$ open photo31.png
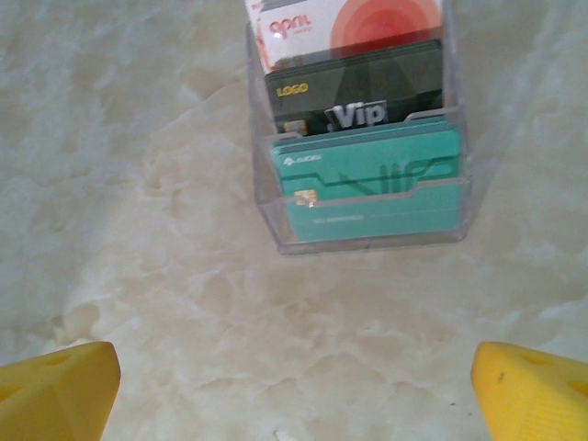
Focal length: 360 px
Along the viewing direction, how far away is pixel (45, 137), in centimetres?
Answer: 30.7
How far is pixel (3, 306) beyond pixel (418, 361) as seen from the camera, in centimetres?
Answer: 8.3
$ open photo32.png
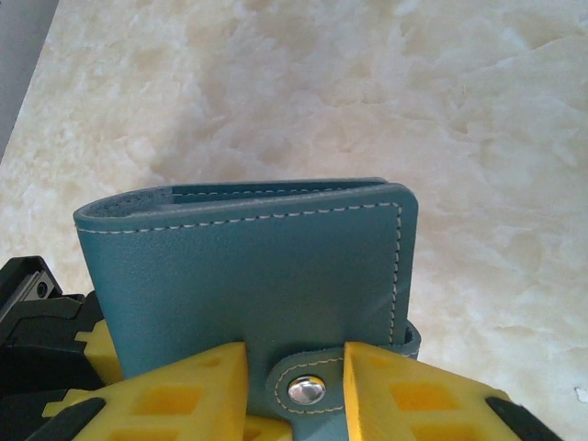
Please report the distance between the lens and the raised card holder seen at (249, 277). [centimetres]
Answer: 7.8
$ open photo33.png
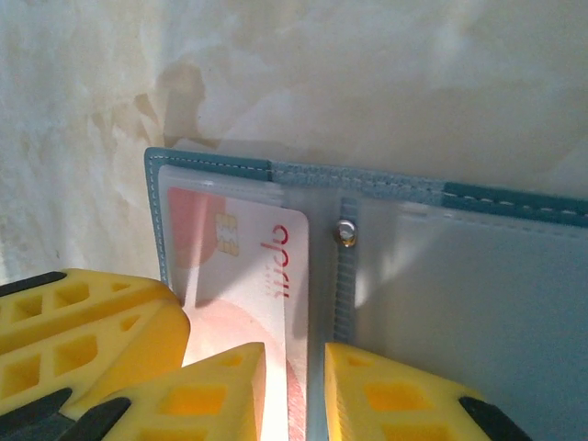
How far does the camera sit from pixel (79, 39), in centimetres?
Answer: 14.7
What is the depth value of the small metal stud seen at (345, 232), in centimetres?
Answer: 8.6
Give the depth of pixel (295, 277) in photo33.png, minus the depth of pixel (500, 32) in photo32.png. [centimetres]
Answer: -17.9
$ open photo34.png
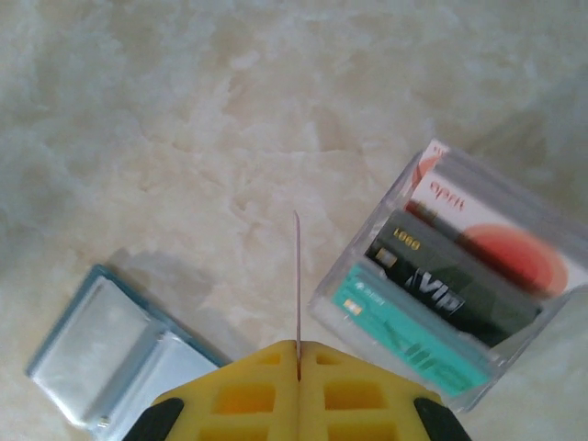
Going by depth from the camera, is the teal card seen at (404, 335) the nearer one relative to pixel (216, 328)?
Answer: yes
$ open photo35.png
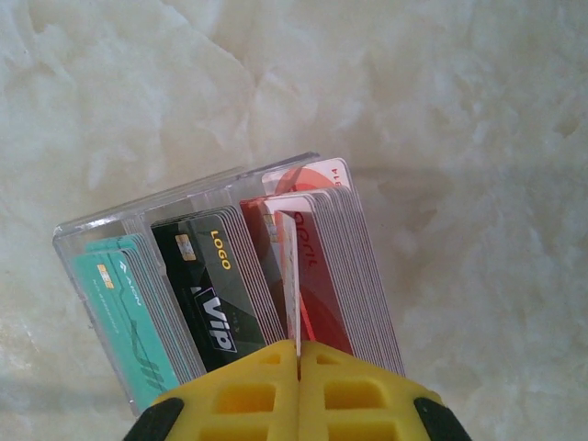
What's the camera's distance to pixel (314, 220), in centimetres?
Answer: 11.2
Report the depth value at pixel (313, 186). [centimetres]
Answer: 12.6
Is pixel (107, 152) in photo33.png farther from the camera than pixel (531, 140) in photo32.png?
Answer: no
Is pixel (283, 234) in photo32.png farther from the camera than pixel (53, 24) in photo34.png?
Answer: no
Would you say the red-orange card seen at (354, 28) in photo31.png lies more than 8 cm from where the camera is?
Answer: yes
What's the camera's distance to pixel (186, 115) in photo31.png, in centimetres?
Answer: 27.1
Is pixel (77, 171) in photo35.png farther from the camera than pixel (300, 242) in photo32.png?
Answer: yes
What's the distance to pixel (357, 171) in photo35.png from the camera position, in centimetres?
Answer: 19.9
